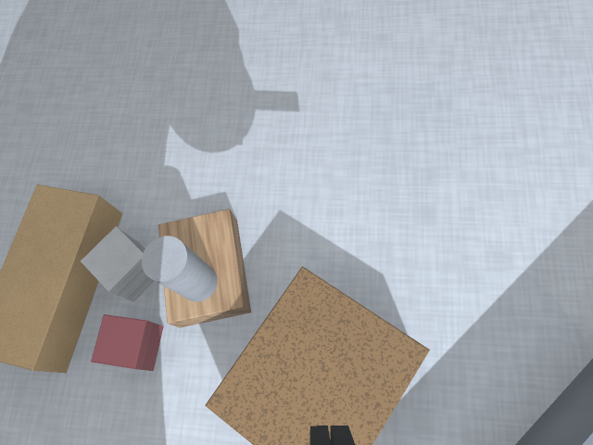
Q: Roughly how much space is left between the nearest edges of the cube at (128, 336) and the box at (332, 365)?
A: 59 millimetres
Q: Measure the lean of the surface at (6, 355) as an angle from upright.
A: 90 deg
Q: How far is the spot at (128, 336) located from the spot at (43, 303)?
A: 61 millimetres
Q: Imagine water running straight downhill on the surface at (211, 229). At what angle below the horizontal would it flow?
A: 0 deg
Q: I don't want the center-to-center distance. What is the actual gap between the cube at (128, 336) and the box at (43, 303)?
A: 29 millimetres
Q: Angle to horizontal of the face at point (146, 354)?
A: 90 deg
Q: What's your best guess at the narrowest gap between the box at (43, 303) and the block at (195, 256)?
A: 43 millimetres
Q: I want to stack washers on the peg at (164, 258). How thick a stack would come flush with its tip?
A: 61 millimetres
